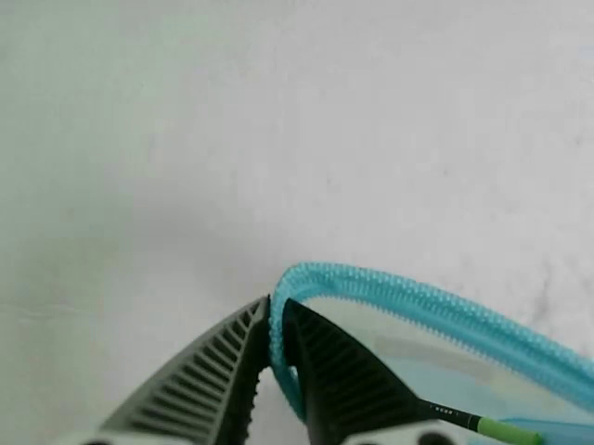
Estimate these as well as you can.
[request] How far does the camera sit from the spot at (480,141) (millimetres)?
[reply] In this image, the depth of the spot at (480,141) is roughly 283 millimetres.
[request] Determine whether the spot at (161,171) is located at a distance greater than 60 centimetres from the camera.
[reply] No.
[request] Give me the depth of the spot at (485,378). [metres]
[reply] The range from the camera to the spot at (485,378) is 0.240 metres.
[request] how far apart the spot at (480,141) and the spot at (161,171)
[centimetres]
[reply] distance from the spot at (480,141) to the spot at (161,171) is roughly 22.0 centimetres
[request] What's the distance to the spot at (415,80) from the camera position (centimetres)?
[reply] The z-distance from the camera to the spot at (415,80) is 29.0 centimetres.
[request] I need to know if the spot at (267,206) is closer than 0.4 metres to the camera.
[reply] Yes.
